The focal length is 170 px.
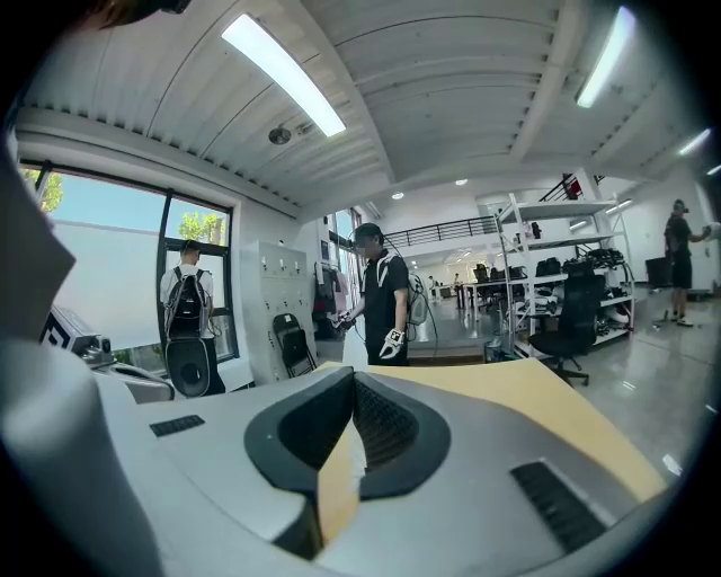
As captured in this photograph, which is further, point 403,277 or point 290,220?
point 290,220

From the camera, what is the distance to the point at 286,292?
204.8cm

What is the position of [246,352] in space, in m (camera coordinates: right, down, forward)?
(-1.434, 0.827, 1.877)

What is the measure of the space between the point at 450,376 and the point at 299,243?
3.016 meters

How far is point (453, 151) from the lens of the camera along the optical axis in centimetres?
172.3

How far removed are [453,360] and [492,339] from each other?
0.579 metres

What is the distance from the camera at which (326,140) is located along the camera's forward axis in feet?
4.974

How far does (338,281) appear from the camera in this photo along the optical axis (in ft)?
11.160

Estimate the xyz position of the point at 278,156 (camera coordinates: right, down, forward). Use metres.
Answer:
(-0.936, -1.549, 1.608)

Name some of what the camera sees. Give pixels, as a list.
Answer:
- window [101,243]
- backpack [186,299]

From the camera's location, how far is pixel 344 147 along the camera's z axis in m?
1.650

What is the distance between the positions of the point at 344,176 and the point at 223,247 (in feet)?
6.372

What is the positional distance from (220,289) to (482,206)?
750.8 centimetres

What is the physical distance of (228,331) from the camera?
1.923 m

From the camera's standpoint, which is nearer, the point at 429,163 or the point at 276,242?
the point at 429,163

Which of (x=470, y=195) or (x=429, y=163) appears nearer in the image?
(x=429, y=163)

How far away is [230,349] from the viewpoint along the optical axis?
6.260 feet

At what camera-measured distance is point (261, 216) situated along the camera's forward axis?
7.347 ft
